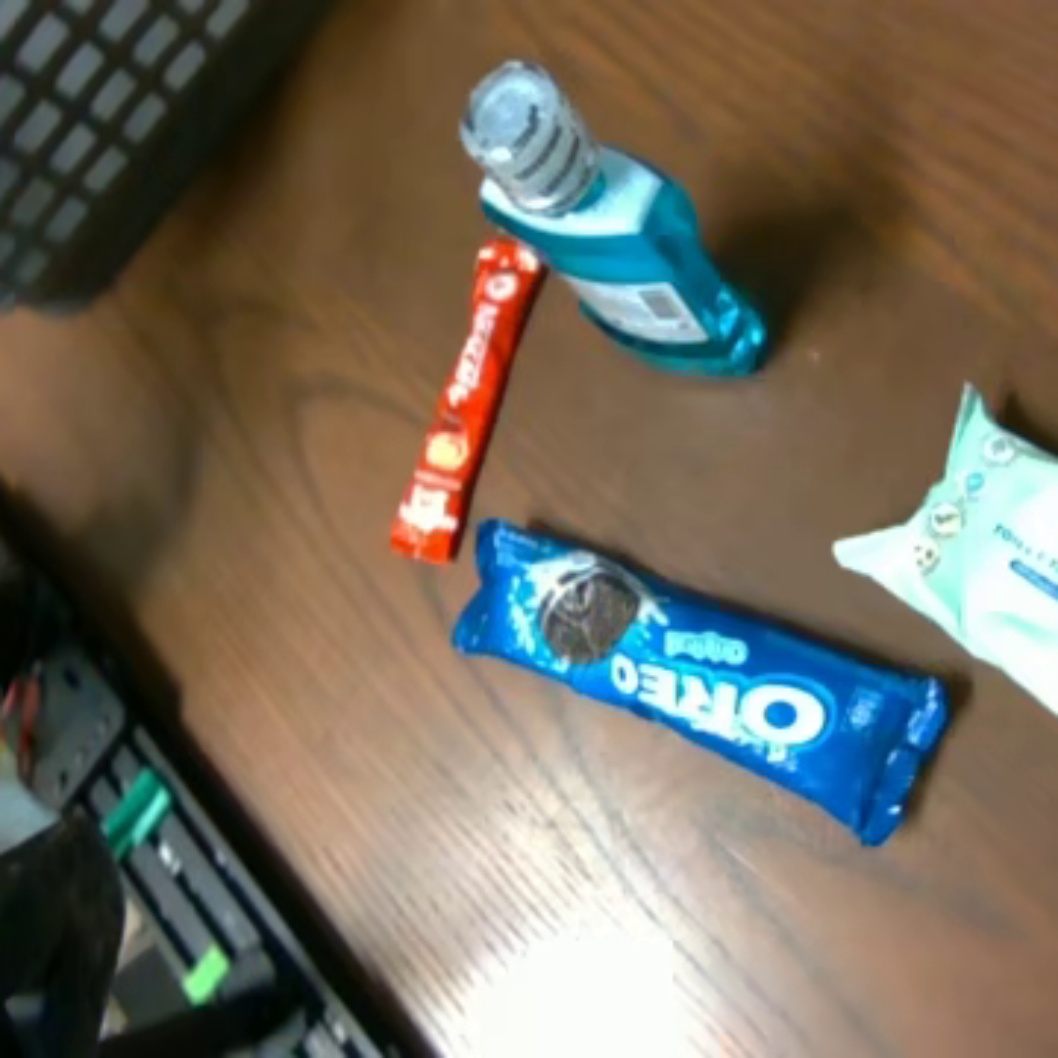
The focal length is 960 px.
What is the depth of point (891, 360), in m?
0.382
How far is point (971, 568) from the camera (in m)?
0.331
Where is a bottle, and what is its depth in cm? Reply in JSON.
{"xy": [574, 195], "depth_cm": 28.4}
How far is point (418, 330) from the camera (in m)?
0.476
